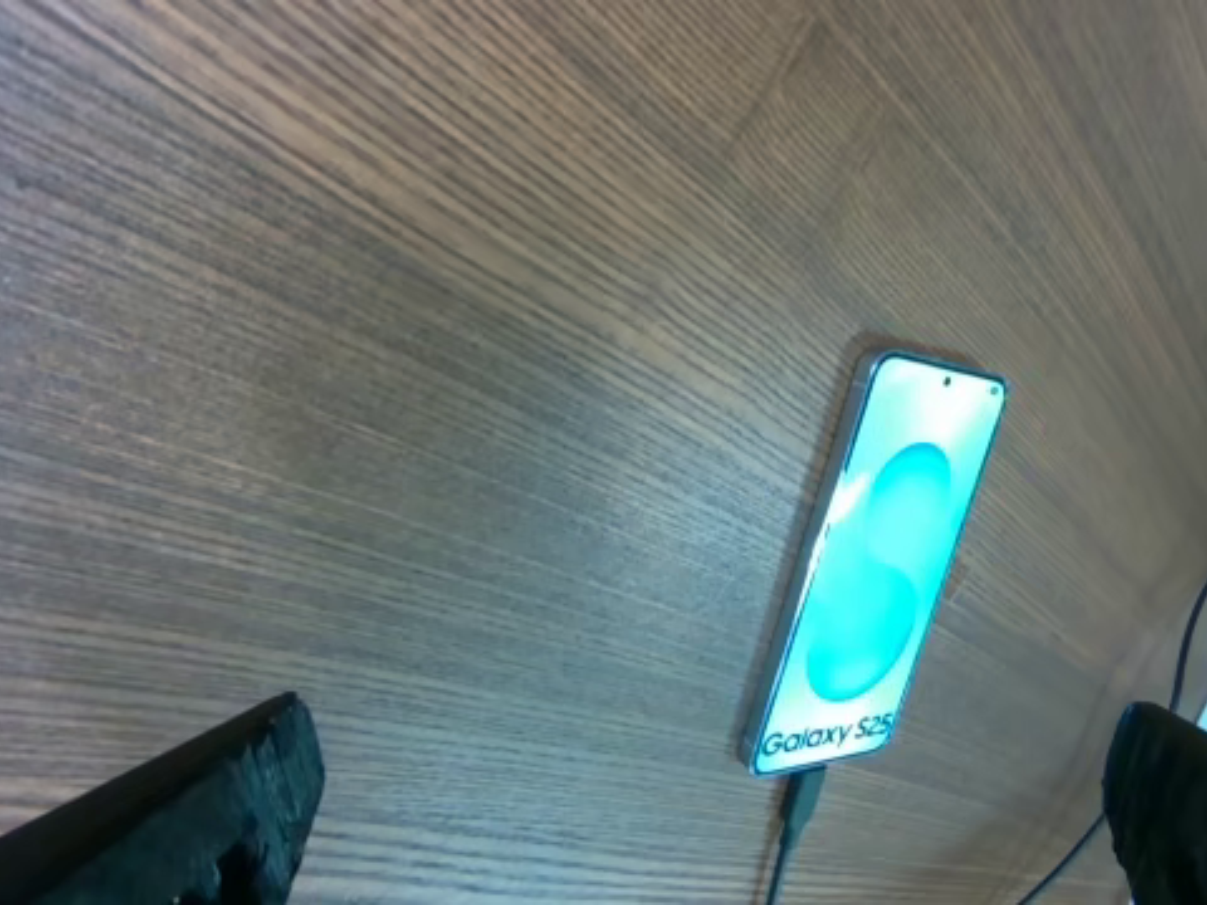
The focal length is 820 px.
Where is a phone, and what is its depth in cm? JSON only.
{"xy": [921, 413], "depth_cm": 25.6}
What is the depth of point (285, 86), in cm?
13.8
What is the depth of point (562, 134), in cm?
16.9
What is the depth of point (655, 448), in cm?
20.9
